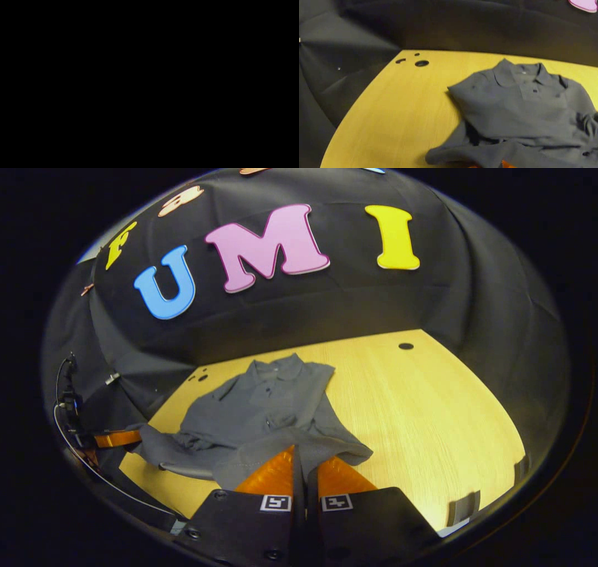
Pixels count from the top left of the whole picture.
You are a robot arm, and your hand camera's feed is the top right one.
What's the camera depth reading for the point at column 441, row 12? ~53.4 cm
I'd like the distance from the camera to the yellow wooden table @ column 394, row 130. ~32.0 cm
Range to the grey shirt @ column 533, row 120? ~25.1 cm
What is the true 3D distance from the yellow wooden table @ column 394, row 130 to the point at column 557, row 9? ~66.7 cm
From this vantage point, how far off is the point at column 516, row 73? ~50.6 cm
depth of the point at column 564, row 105 ~32.8 cm
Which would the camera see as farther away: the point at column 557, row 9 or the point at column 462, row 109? the point at column 557, row 9
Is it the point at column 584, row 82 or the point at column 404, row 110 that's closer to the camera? the point at column 404, row 110
